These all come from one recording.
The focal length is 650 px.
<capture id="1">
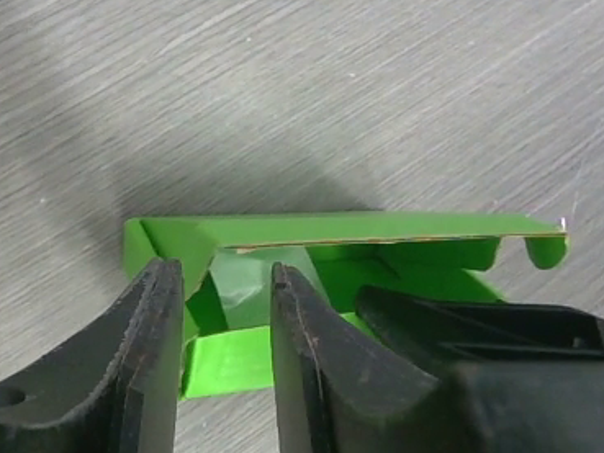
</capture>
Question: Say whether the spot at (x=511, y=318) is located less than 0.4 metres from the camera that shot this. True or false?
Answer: True

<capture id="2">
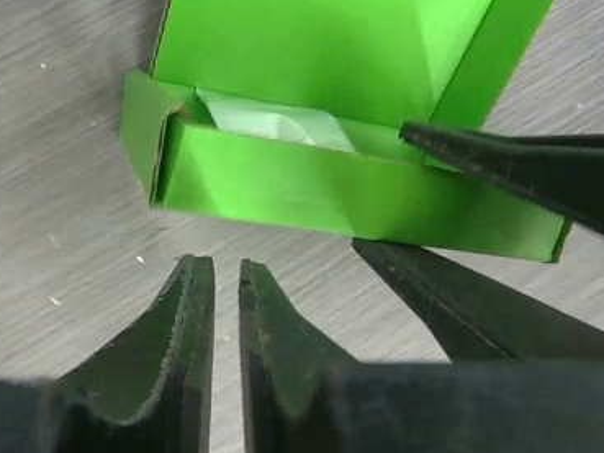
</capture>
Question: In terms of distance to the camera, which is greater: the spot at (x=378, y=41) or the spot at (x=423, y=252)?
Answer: spot at (x=378, y=41)

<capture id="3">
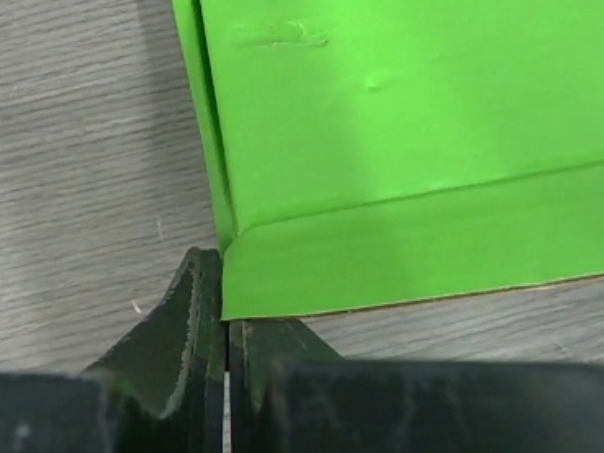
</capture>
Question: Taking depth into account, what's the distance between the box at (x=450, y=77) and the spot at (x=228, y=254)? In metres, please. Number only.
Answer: 0.059

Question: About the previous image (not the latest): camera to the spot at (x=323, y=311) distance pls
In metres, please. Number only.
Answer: 0.275

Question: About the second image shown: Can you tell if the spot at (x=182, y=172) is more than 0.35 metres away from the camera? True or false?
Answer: False

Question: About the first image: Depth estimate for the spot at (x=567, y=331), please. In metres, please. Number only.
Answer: 0.223

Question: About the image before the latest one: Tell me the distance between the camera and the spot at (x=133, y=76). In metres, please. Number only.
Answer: 0.208

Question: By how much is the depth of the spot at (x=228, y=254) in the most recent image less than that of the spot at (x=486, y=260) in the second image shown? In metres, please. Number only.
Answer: 0.182

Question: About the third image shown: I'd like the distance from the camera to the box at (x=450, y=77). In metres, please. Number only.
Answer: 0.133

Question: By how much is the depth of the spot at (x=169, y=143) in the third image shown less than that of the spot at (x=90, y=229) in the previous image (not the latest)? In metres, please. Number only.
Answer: 0.059

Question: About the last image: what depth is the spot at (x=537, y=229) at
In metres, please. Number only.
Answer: 0.121

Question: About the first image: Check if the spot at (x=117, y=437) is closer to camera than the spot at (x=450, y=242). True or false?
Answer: True

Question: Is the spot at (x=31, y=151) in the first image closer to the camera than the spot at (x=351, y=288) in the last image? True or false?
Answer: False

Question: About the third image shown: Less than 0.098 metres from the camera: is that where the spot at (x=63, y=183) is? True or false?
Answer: False

